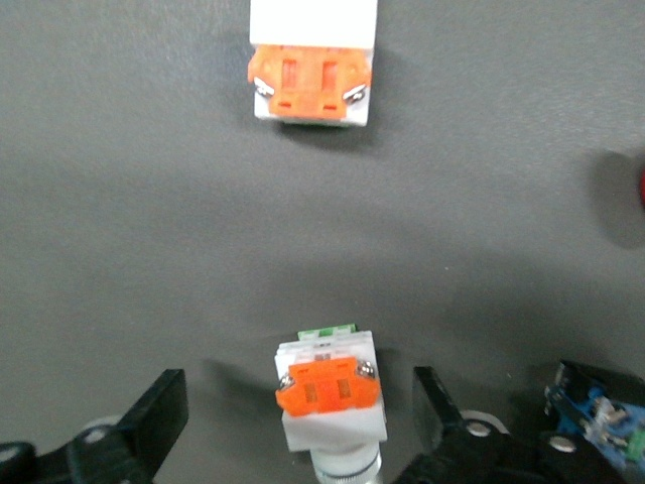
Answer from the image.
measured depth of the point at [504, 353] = 6.2 inches.
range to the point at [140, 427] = 4.5 inches.
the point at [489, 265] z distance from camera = 5.9 inches.
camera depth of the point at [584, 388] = 5.4 inches.
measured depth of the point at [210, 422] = 6.8 inches.
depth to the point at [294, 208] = 5.9 inches.
